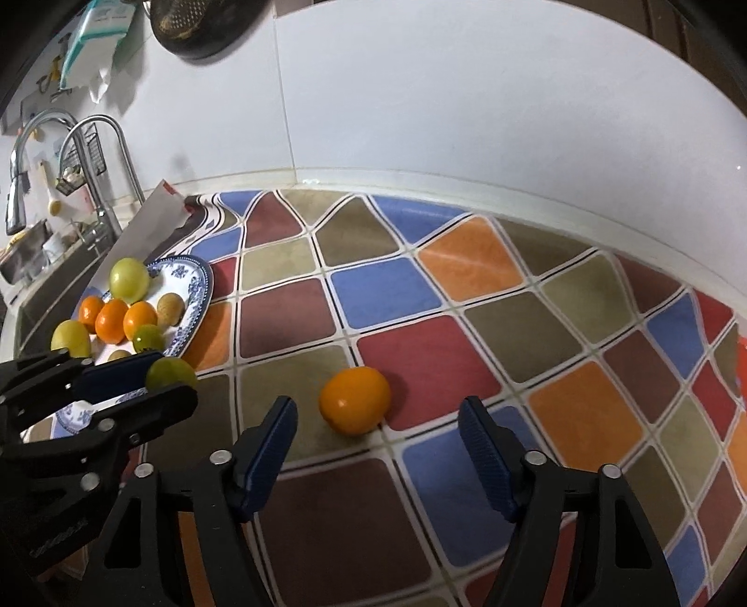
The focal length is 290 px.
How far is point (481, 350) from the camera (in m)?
0.171
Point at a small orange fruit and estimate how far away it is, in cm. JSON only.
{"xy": [356, 399], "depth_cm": 12.5}
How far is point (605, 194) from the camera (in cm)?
17.0
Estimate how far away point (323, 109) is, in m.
0.219
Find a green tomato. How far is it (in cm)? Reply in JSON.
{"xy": [169, 370], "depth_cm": 11.0}
